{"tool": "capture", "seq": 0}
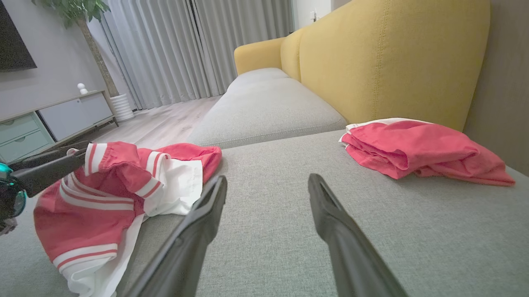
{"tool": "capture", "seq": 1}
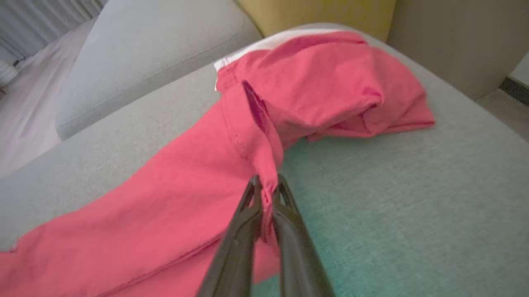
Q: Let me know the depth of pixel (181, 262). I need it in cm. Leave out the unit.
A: 14.2
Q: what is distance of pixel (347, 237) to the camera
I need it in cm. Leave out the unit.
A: 14.3
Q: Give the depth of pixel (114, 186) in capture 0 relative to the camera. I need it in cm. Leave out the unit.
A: 25.3
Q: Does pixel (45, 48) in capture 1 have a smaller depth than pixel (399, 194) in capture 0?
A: no
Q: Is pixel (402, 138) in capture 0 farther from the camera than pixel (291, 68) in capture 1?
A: yes
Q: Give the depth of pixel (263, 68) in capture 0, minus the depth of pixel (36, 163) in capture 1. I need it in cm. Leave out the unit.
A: 220.0
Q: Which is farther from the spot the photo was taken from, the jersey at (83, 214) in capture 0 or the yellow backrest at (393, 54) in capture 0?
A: yellow backrest
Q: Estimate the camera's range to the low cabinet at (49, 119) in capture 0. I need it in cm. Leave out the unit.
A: 181.3
